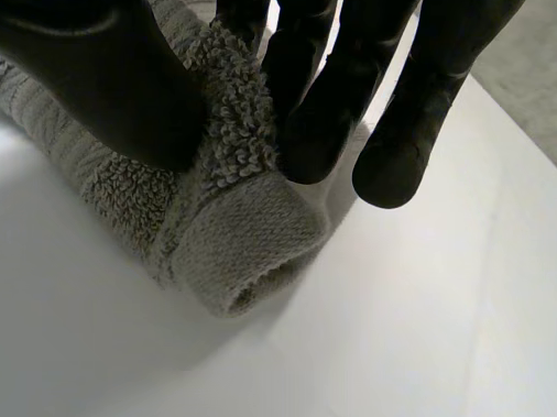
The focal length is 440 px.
1. What is the distance between the camera and the spot at pixel 405,396?
a: 13.7 inches b: 6.8 inches
b
2. What's the distance to the spot at pixel 450,316 from the camera position?
a: 14.3 inches b: 8.9 inches
b
3. How far does the camera sit from the spot at pixel 531,222?
a: 15.5 inches b: 29.8 inches
a
